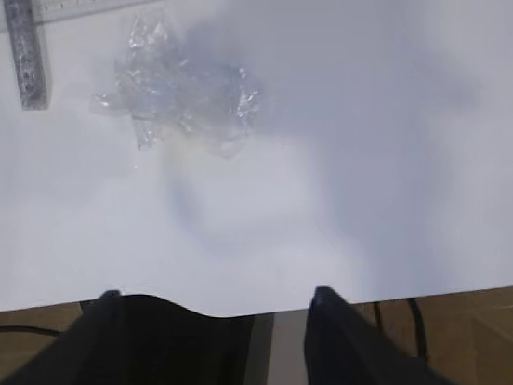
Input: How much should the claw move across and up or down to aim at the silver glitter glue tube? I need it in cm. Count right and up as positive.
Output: -11.3, +2.5
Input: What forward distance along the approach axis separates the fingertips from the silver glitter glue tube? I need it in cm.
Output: 19.6
